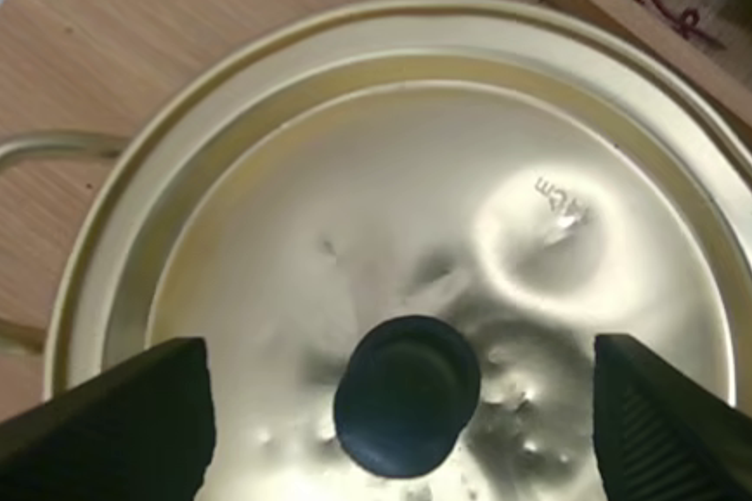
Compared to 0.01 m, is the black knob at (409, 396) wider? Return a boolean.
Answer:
true
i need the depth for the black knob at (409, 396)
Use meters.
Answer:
0.119 m
